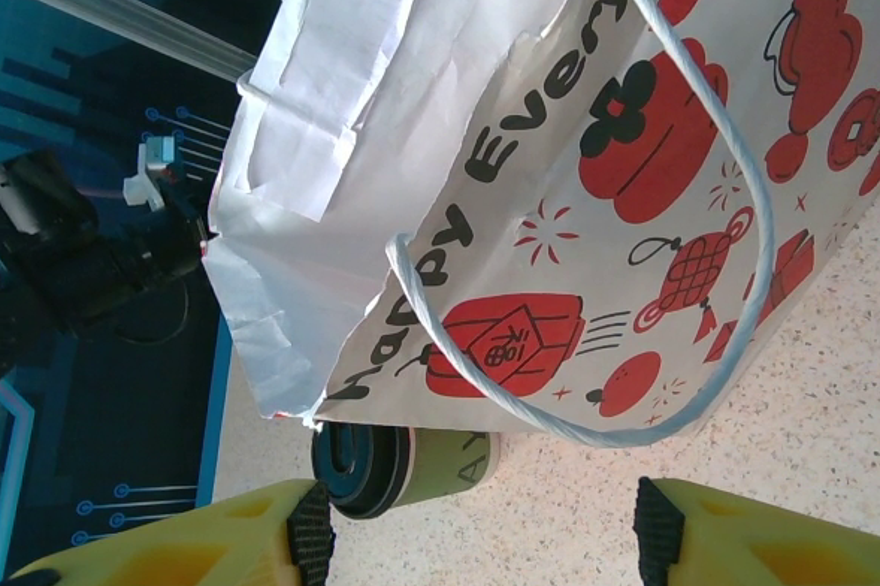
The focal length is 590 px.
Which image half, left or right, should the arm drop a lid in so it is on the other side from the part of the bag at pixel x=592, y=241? left
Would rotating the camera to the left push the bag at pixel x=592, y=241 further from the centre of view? yes
